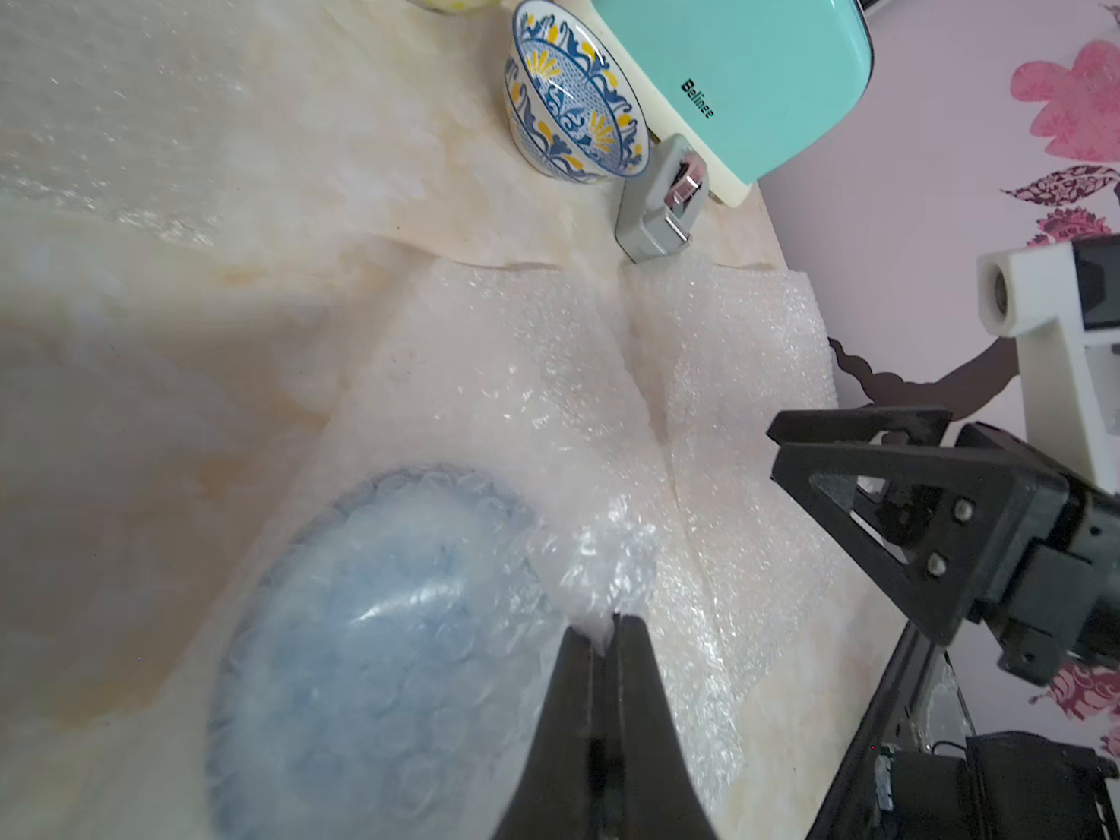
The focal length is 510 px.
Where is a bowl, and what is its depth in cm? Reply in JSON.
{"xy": [562, 135], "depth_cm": 30.2}
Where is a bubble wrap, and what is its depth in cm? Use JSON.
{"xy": [729, 360], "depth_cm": 47.8}
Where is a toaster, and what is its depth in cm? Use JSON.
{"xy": [724, 15], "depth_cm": 40.5}
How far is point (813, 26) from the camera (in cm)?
40.2
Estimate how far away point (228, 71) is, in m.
0.22
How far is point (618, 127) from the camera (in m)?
0.38
